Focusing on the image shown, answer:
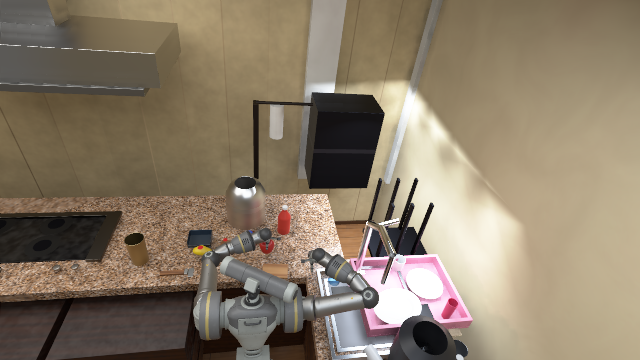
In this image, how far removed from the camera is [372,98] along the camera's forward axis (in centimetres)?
269.1

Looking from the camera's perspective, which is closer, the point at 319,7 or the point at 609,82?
the point at 609,82

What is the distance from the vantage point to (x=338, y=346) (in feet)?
5.595

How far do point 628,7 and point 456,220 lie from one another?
1367 millimetres

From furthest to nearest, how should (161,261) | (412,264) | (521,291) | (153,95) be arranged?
(153,95)
(412,264)
(161,261)
(521,291)

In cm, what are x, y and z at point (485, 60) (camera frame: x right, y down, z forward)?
(94.6, -68.3, 194.2)

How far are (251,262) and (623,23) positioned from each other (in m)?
2.029

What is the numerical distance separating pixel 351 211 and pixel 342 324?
1.912 meters

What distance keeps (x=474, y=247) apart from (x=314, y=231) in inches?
39.90

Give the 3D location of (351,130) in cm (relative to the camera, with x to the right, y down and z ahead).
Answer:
(23.5, -36.9, 253.2)

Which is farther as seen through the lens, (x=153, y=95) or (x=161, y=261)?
(x=153, y=95)

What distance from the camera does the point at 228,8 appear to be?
2.314 m

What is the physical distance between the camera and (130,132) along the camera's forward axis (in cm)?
274.1

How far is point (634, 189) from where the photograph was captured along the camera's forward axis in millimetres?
1182

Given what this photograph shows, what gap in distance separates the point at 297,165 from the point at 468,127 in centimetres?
157.8

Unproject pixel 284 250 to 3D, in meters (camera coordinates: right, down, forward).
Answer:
(-0.227, 0.451, 2.174)

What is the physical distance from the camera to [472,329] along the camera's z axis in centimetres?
207.1

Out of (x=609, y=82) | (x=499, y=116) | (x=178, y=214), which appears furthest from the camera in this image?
(x=178, y=214)

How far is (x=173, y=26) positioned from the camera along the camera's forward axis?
209.7 centimetres

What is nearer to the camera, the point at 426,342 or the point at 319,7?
the point at 426,342

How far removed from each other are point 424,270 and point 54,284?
209.2cm

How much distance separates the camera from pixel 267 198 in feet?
8.413

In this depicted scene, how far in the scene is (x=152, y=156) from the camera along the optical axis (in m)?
2.900
